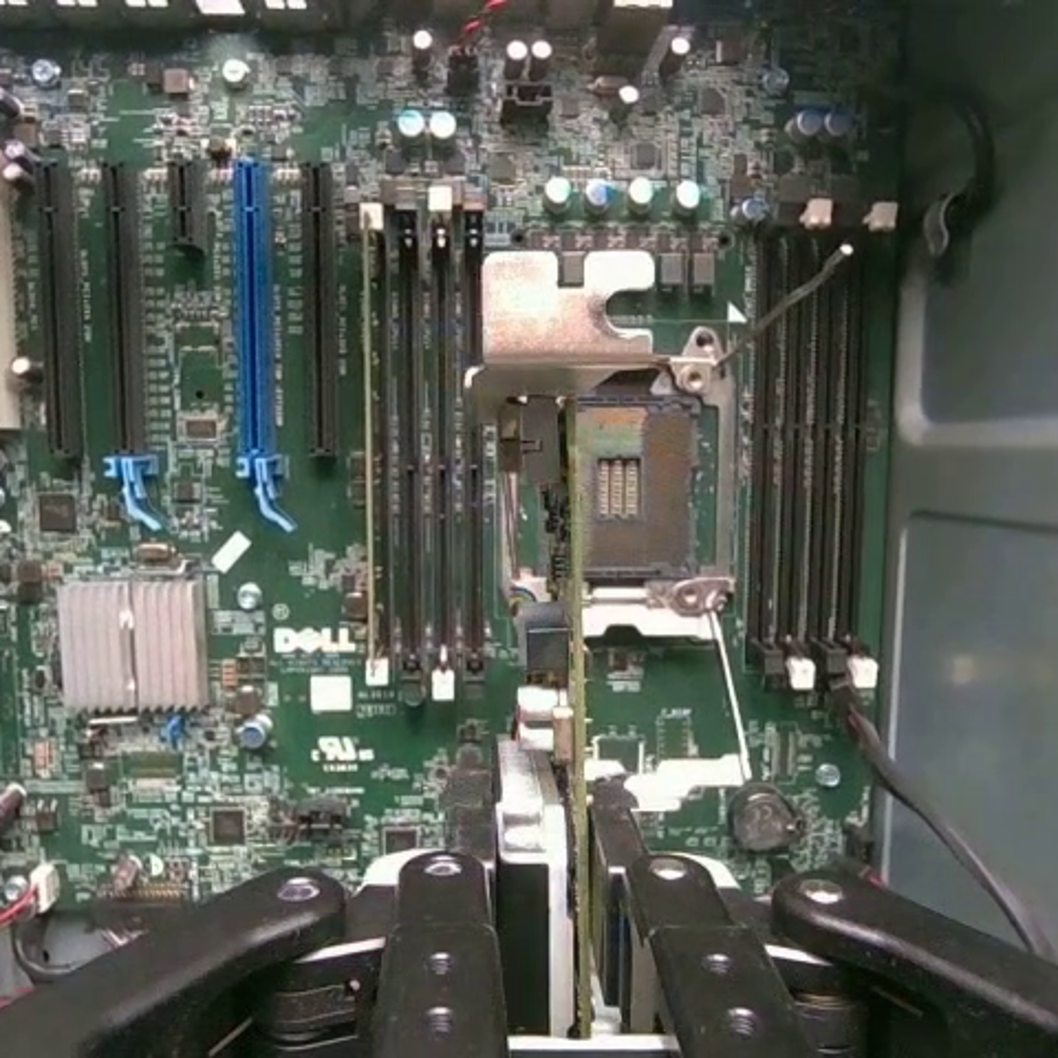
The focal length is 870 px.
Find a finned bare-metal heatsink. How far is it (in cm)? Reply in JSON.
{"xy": [128, 633], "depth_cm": 27.7}
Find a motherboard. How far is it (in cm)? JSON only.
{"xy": [441, 325], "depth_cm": 27.4}
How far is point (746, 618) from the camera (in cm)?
29.0
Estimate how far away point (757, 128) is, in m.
0.276
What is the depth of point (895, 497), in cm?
28.6
